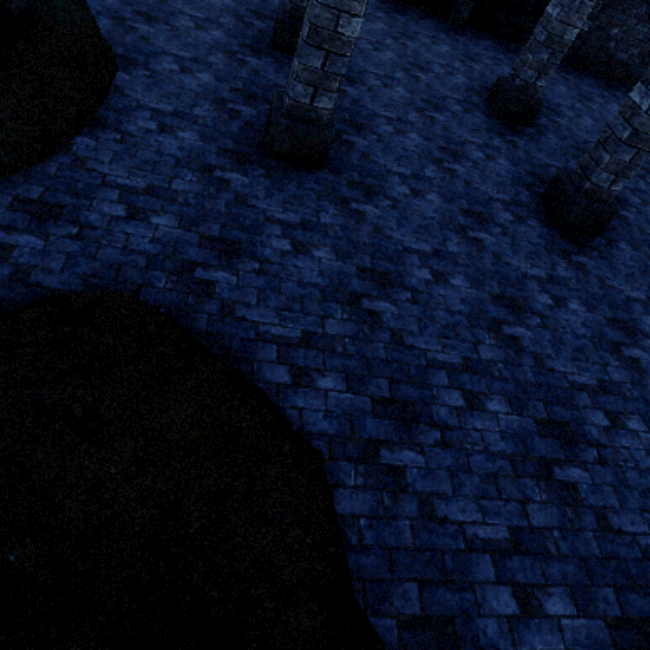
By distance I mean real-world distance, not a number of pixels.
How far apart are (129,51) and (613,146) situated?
20.2 feet

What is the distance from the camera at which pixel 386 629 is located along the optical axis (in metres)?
3.25

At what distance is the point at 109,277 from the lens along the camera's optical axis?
4.26 m

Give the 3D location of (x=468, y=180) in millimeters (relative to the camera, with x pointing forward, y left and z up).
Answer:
(7140, -1994, 2015)

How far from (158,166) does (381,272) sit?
96.6 inches

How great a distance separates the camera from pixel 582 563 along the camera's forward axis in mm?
3887

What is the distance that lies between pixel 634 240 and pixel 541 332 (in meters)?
3.33

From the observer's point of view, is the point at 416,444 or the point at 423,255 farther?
the point at 423,255

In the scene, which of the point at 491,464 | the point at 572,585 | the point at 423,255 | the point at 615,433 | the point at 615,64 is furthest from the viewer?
the point at 615,64

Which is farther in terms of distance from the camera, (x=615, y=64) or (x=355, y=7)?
(x=615, y=64)

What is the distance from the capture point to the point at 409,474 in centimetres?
393

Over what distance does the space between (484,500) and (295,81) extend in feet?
14.2

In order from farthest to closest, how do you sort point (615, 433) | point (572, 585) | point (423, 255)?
point (423, 255)
point (615, 433)
point (572, 585)

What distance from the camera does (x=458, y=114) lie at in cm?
855

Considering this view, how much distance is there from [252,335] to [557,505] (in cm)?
267

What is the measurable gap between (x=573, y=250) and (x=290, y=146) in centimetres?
388

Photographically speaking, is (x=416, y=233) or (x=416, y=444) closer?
(x=416, y=444)

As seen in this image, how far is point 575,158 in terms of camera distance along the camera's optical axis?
8.90 meters

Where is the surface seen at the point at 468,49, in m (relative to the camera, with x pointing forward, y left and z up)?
(11.17, -3.19, 6.11)

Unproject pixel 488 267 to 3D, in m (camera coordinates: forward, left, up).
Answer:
(5.92, -1.86, 0.67)

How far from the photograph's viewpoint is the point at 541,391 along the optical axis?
4889 mm

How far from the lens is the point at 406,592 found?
11.2 ft

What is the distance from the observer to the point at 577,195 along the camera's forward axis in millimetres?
6692
